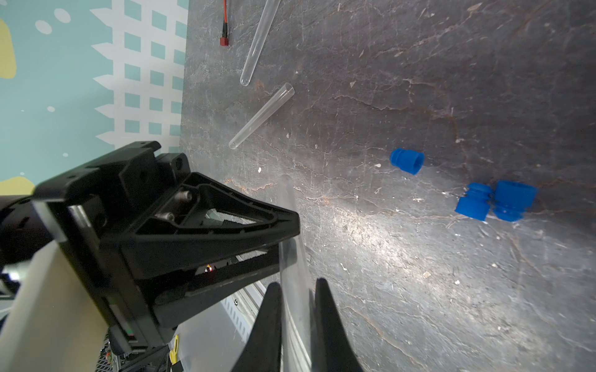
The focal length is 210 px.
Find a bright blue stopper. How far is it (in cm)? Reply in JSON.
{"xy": [472, 205], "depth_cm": 13.2}
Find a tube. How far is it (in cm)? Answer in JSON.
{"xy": [284, 93], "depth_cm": 25.3}
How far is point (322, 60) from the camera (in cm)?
22.0
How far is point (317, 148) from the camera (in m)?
0.23
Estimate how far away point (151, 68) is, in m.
0.52
